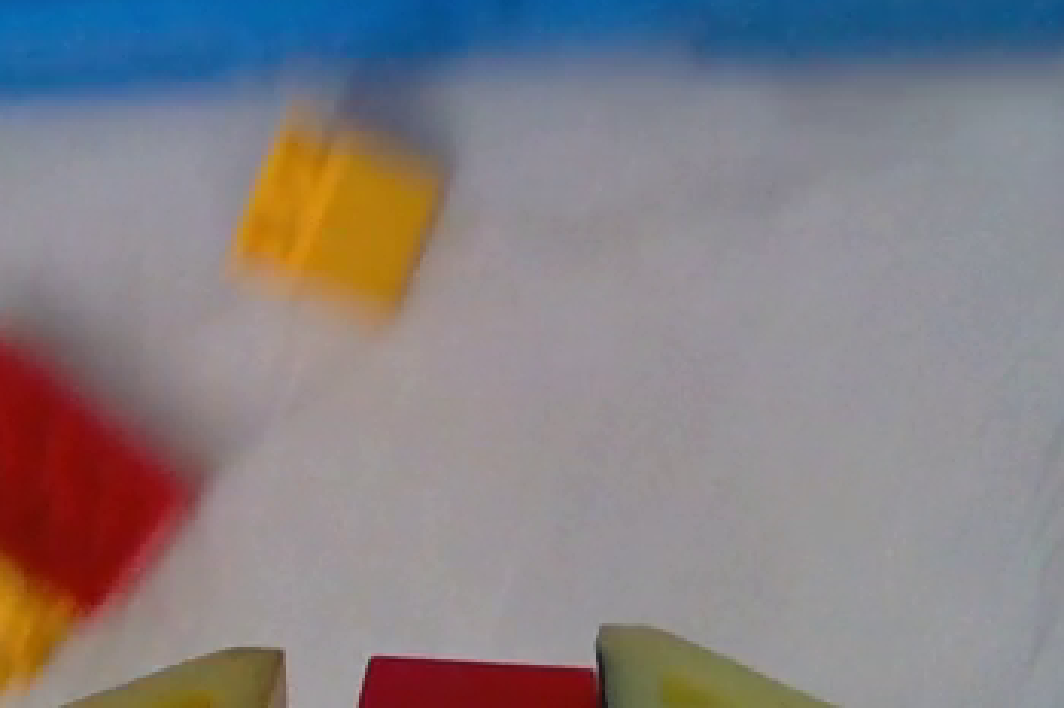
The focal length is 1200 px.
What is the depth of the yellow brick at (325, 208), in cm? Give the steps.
Physical size ≈ 3.7 cm
Opposite edges: (257, 182), (425, 246)
Apparent size = √((425 − 257)² + (246 − 182)²) = 180 px
Depth = focal length × physical size ÷ apparent size = 1200 × 3.7 ÷ 180 = 24.7 cm
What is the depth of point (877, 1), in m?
0.198
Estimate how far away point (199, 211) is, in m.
0.272
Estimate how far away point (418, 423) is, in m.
0.259
